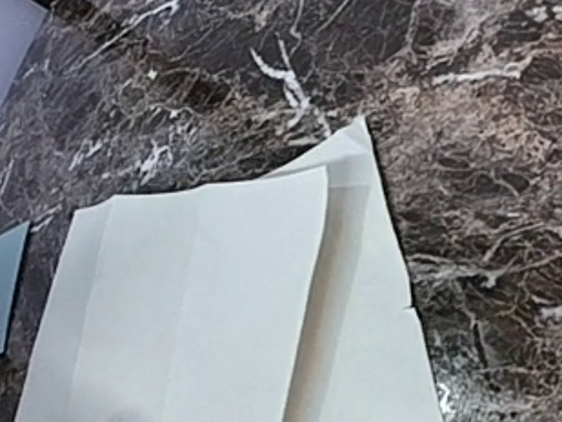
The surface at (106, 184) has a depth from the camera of 42.5 cm.
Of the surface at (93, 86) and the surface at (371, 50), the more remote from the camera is the surface at (93, 86).
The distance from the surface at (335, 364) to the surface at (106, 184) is 24.7 cm.
